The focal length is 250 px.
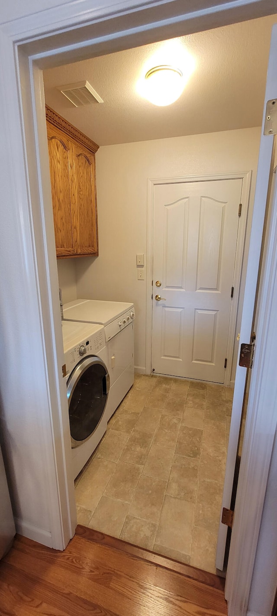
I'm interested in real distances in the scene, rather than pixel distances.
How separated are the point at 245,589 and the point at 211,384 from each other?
178 cm

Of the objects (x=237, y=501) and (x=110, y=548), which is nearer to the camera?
(x=237, y=501)

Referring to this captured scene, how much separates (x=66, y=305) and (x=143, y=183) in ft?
4.56

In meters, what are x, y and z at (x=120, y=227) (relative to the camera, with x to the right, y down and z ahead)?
(-0.18, -0.82, 2.51)

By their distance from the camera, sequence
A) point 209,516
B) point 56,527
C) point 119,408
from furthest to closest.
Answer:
point 119,408
point 209,516
point 56,527

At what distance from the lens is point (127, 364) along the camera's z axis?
2277 millimetres

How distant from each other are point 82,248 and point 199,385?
182 centimetres

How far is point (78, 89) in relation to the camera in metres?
1.46

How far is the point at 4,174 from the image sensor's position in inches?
31.7

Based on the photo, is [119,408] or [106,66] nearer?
[106,66]

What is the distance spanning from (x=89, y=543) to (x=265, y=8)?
2.03 meters

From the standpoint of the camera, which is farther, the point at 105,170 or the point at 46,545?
the point at 105,170

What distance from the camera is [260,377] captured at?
29.1 inches

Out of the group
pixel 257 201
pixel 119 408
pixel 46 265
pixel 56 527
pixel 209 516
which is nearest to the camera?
pixel 257 201

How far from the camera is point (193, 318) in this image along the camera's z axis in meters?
2.51

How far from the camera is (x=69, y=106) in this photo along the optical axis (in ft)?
5.52

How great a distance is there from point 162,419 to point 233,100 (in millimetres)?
2379

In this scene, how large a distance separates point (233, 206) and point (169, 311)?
1.14 metres

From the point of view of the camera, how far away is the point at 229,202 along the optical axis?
2180 mm

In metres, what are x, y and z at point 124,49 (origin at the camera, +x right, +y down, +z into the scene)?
(-0.04, -0.77, 0.74)

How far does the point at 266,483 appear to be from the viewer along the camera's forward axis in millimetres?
785

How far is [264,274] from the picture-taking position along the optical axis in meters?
0.71

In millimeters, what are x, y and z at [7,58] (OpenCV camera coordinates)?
(-383, -728, 721)
